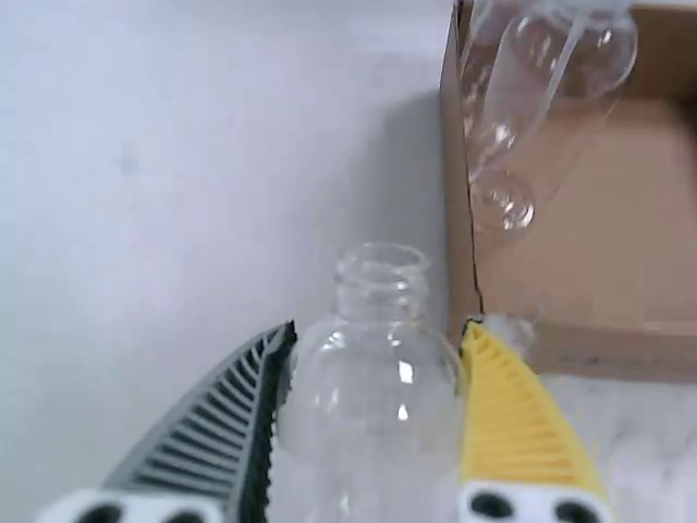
Q1. What's the distance from my viewpoint to pixel x=345, y=372?
A: 114 millimetres
B: 57 millimetres
A1. A: 114 millimetres

Q2. Can you tell if pixel x=24, y=95 is closer to the camera than pixel x=683, y=41?
A: No
B: Yes
A2. A: No

Q3. Answer this for the image: pixel x=422, y=161 closer to the camera than pixel x=129, y=336?
A: Yes
B: No
A3. B: No

Q4. What's the straight distance from pixel x=422, y=161 over to pixel x=467, y=493?
A: 119 millimetres
B: 184 millimetres
A4. B: 184 millimetres

Q5. Taking depth into account, what's the distance between pixel x=683, y=41 and pixel x=345, y=372?
A: 111 millimetres
B: 344 millimetres
C: 236 millimetres
D: 161 millimetres
A5. C: 236 millimetres

Q6. Find the real distance, not the image one, between pixel x=24, y=95 and pixel x=129, y=336.
A: 97 millimetres
B: 166 millimetres
C: 284 millimetres
D: 57 millimetres
A6. B: 166 millimetres

Q7. In terms of depth, which comes first from the camera: pixel x=539, y=169 or pixel x=467, y=493?
A: pixel x=539, y=169
B: pixel x=467, y=493
A7. B: pixel x=467, y=493

